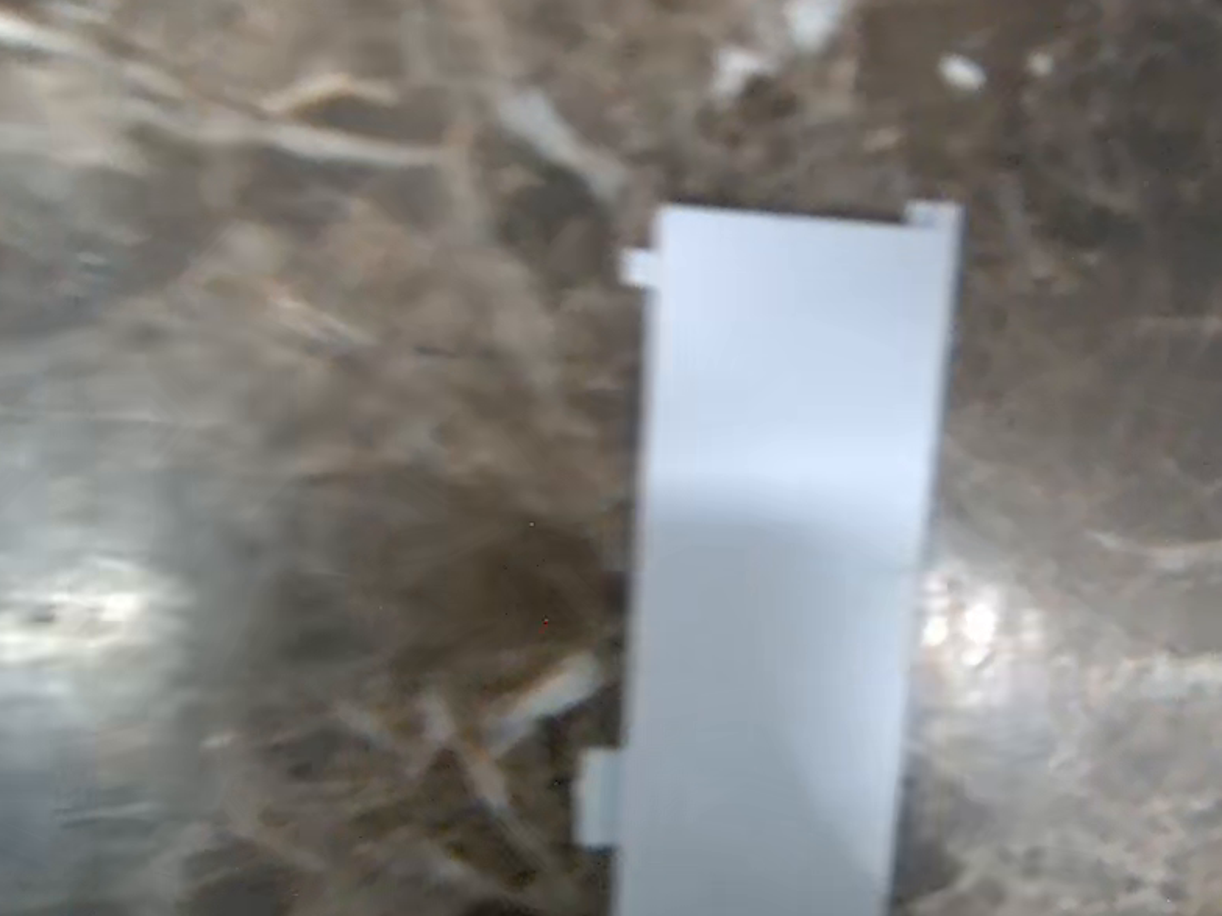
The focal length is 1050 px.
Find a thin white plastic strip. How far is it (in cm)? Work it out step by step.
Position in the image: (804, 314)
Endpoints: (624, 757), (902, 768)
Apparent size = sqrt((902 - 624)**2 + (768 - 757)**2) = 278 px
Real size ~ 2.4 cm
Distance from the camera = focal length * real size / apparent size = 1050 * 2.4 / 278 = 9.1 cm
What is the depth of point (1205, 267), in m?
0.089
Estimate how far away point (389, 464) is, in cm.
8.6
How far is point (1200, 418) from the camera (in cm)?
9.2
